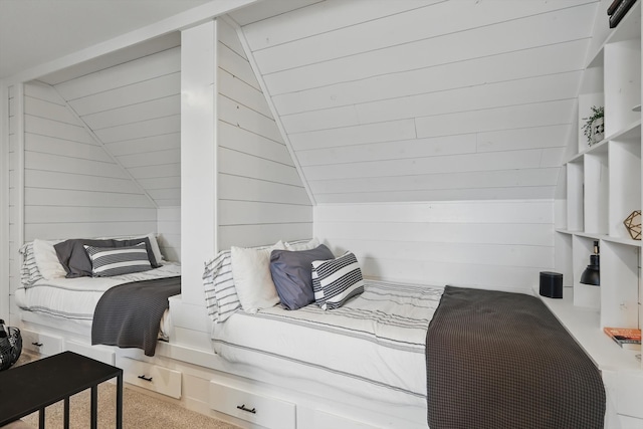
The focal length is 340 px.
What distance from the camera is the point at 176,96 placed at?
2477 mm

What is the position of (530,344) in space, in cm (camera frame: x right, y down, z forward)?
(80, 50, 132)

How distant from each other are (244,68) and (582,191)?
2.08 metres

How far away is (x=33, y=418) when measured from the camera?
185 cm

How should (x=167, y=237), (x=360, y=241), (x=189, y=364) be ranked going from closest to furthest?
(x=189, y=364), (x=360, y=241), (x=167, y=237)

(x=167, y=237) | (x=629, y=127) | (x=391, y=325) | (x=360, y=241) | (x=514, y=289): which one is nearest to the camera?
(x=629, y=127)

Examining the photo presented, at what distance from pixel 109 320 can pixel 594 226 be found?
2675 millimetres

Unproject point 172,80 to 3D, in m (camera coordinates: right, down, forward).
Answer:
(-1.04, -0.93, 2.39)

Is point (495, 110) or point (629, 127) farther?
point (495, 110)

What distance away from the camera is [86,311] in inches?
86.6

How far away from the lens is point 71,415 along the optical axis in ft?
6.05

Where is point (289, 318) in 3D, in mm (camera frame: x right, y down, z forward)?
(-153, 505, 1665)

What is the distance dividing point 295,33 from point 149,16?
2.72ft

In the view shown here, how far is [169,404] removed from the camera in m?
1.94

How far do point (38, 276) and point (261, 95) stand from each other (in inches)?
82.7

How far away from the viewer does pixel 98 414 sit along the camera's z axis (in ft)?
6.03

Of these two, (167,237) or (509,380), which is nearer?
(509,380)

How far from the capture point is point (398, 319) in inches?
64.1

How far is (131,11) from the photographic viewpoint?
1.88 metres

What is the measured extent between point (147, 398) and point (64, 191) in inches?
74.8

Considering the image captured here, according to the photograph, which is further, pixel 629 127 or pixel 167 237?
pixel 167 237

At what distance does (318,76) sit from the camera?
2.07 meters

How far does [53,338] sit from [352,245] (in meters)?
2.26
